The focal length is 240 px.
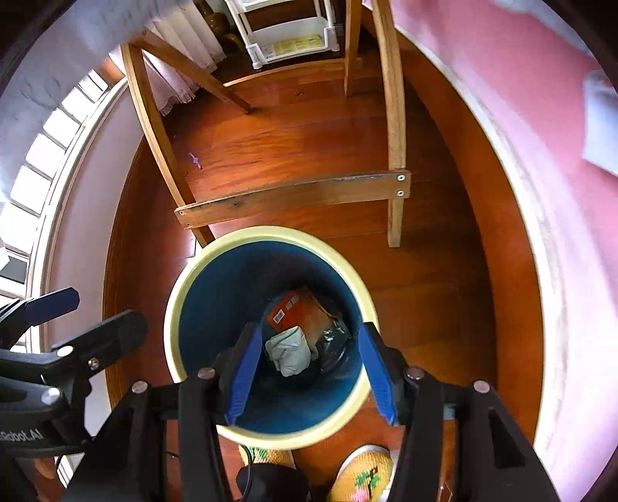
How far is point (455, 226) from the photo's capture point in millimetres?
439

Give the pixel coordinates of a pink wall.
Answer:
[521, 116]

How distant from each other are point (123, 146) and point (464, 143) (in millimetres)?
919

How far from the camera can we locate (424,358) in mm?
396

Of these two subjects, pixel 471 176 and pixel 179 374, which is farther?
pixel 471 176

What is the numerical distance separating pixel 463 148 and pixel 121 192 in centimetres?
89.7

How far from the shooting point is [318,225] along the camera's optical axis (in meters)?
0.496

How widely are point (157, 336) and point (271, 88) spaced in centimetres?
87.1

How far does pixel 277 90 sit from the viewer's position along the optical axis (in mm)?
640

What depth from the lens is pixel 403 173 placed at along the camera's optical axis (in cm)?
31.7

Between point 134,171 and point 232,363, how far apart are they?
86.0 centimetres

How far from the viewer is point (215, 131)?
63.9 cm

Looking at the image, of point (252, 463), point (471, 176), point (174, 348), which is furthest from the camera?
point (252, 463)

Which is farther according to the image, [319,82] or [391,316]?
[319,82]

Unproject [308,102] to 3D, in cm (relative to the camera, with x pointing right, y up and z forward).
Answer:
(-0.2, 50.0, 60.0)

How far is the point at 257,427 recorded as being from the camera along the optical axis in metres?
0.217

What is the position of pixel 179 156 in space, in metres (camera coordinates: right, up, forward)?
(-0.439, 0.365, 0.646)

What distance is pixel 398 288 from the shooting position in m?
0.437
